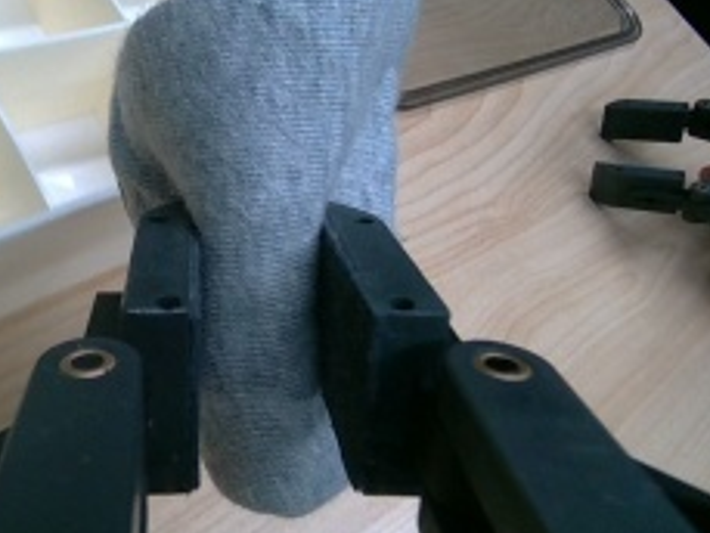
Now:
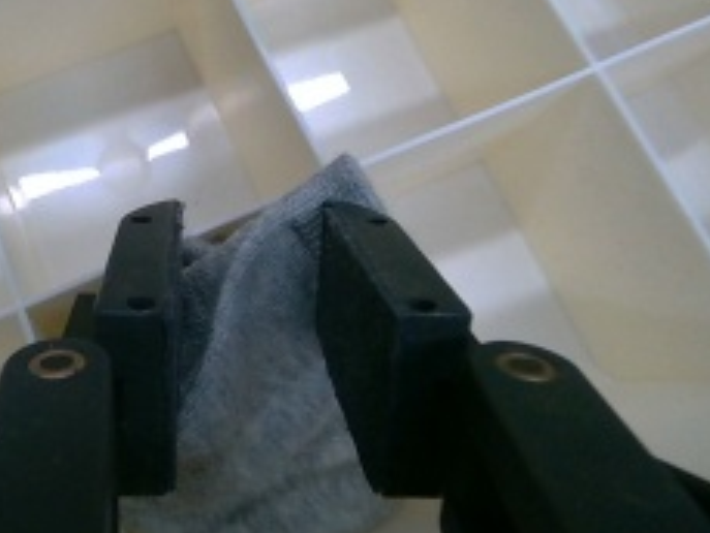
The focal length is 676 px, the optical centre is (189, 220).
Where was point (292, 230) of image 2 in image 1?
moved
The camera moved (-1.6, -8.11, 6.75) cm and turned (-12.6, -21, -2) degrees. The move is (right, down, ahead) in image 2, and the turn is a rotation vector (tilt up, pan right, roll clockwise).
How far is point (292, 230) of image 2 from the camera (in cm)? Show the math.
Match in image 1: it moved, so can't triangulate
Depth ≈ 9.7 cm
